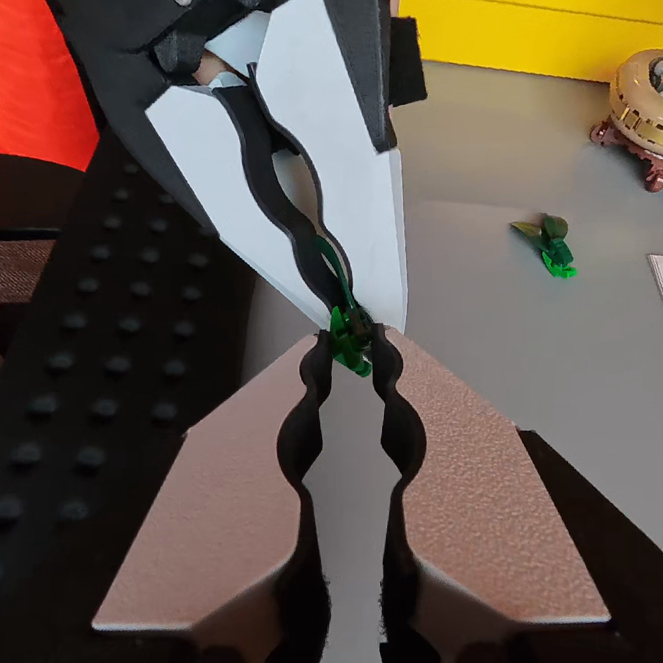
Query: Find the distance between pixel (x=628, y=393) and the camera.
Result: 10.2 inches
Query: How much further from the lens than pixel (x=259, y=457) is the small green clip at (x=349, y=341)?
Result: 2.6 inches
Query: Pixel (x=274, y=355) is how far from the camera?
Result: 10.2 inches
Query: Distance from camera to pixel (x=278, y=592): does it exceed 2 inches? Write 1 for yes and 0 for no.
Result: 1
